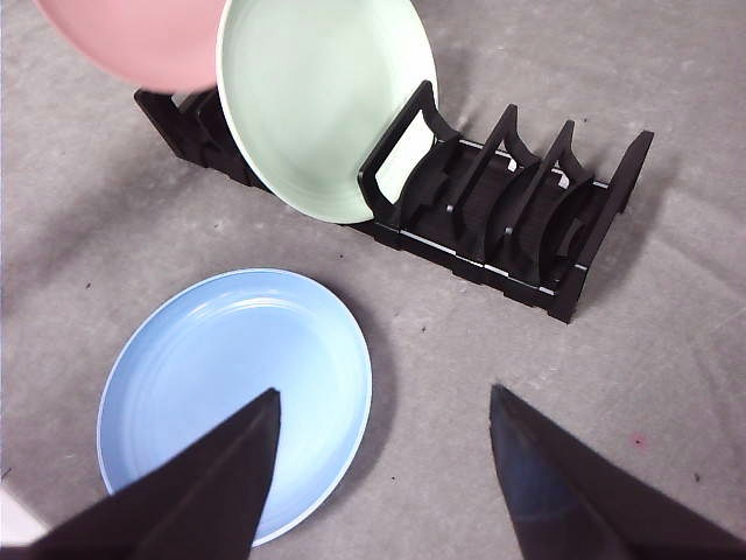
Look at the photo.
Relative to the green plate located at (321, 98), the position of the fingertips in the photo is lower.
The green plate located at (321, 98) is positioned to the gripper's left.
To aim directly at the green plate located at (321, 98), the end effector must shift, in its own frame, up.
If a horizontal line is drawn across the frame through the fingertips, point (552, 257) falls above it.
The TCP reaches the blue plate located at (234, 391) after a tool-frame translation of 4.3 inches left, 5.8 inches down and 9.1 inches forward.
